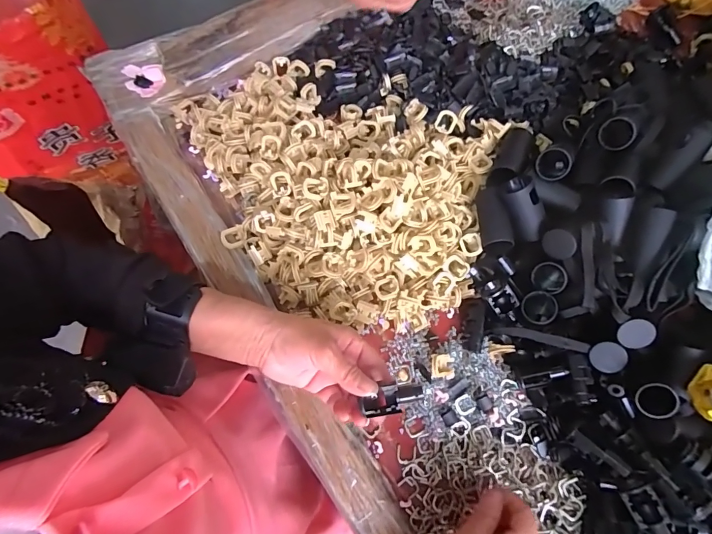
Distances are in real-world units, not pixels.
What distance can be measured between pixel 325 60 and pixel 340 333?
327mm

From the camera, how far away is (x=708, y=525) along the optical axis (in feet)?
1.07

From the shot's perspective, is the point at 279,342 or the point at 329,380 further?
the point at 329,380

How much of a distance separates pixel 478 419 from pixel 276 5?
514 millimetres

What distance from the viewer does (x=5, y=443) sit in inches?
7.41

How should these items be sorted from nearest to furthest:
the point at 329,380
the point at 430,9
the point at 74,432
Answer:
the point at 74,432, the point at 329,380, the point at 430,9

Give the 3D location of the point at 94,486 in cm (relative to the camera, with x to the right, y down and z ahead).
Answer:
(-13.0, 10.9, 19.9)

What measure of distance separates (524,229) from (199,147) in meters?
0.37

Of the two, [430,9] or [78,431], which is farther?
[430,9]

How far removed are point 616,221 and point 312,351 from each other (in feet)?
0.96

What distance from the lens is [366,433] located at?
1.317 feet

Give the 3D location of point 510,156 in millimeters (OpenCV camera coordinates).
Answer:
(157, -113, 408)

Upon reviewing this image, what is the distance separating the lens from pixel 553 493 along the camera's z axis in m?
0.38

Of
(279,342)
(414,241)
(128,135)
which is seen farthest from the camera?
(128,135)

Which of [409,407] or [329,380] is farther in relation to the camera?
[409,407]

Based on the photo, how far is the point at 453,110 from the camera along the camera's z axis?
44.1cm

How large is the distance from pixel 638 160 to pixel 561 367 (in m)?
0.22

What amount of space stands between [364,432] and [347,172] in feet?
0.86

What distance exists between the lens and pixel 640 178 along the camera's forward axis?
395mm

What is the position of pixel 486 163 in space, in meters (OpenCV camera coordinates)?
(0.143, -0.113, 0.438)

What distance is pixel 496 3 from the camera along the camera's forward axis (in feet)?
1.70

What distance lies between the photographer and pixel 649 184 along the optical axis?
0.39 m

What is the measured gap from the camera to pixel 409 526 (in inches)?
14.89
